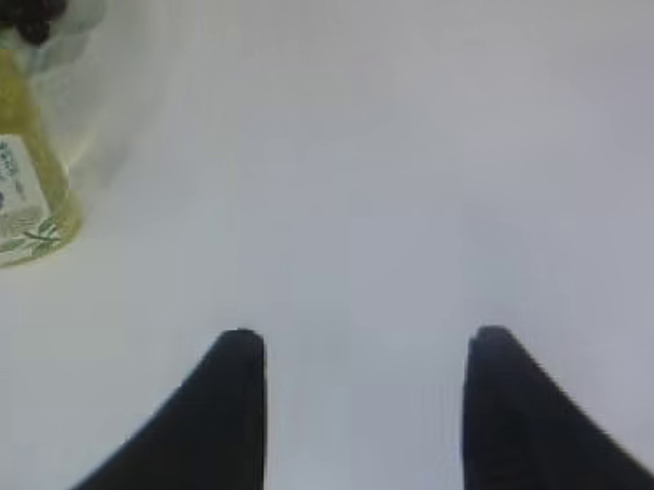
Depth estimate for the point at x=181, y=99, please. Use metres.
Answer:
Approximately 0.561 metres.
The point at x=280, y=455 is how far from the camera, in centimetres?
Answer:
Approximately 46.8 centimetres.
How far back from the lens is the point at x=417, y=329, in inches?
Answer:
Approximately 19.7 inches.
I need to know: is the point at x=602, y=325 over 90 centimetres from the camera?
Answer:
No.
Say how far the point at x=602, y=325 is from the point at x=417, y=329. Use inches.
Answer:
Approximately 4.2 inches.
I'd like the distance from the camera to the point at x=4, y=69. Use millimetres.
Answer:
Approximately 401 millimetres.
